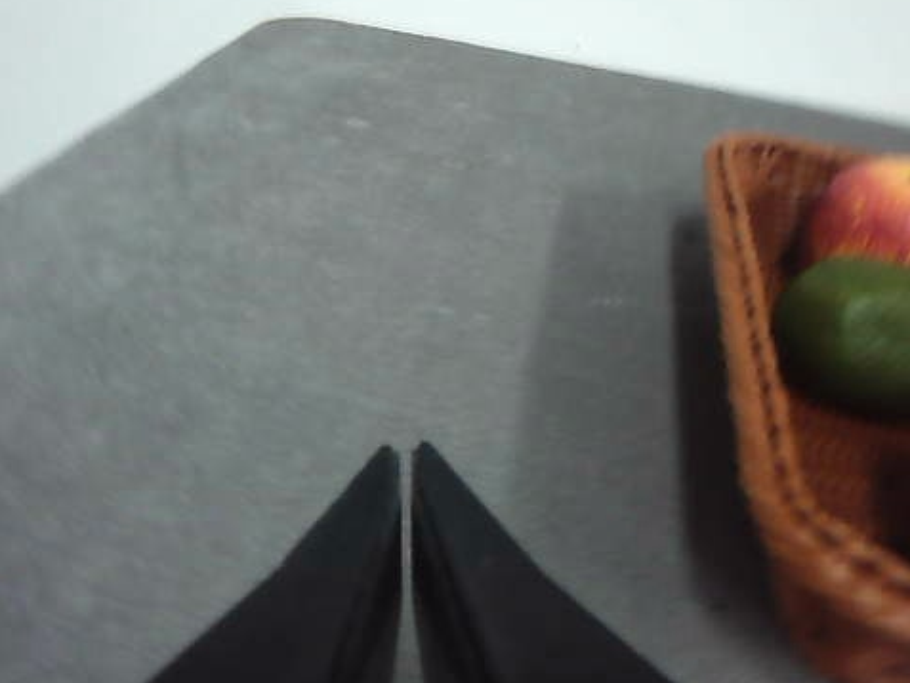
Would cropping away the right half of this picture keep the green fruit near [878, 336] in view? Answer: no
If the gripper's lateral error is its position minus the green fruit near [878, 336]'s, with leftward positive in the camera view, is that error positive or negative? Answer: positive
